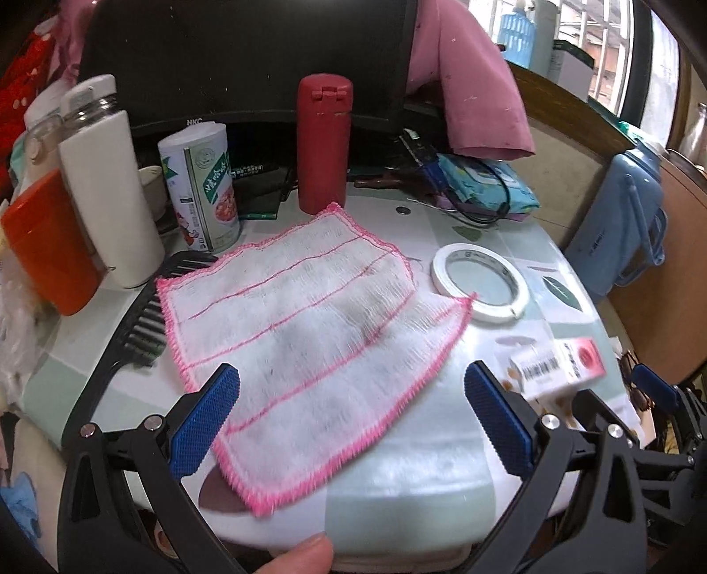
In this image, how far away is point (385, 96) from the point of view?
0.26m

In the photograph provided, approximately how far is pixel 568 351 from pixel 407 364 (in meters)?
0.13

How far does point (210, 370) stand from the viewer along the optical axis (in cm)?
15.6

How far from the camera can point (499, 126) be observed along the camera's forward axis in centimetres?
24.4

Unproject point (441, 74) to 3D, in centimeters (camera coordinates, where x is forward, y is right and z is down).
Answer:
(24.2, 11.0, -26.0)

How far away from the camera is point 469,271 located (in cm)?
25.7

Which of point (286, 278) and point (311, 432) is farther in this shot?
point (286, 278)

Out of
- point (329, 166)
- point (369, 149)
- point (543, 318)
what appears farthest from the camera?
point (369, 149)

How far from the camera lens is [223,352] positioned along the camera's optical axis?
168 millimetres

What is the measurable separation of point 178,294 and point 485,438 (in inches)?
9.92

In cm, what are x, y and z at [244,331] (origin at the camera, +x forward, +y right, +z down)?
(18.5, -7.7, 3.1)

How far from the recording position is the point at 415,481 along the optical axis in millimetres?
123

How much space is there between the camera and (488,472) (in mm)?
123

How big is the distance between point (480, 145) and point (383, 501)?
351 millimetres

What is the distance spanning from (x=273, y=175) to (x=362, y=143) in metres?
0.13

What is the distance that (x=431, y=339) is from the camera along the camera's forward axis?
18.3 centimetres

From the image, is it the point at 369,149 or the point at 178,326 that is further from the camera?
the point at 369,149
